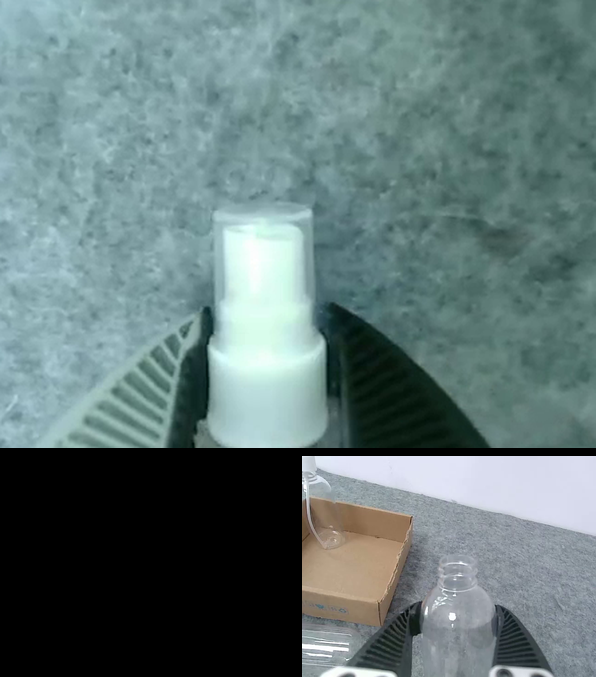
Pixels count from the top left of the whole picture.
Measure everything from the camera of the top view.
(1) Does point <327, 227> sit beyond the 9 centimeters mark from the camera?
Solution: yep
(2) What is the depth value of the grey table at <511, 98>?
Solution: about 10.7 centimeters
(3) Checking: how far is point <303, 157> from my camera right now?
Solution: about 10.8 centimeters
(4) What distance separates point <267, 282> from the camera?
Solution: about 10.6 centimeters
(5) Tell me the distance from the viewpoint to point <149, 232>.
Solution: about 11.5 centimeters
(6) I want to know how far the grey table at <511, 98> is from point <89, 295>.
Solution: about 8.7 centimeters
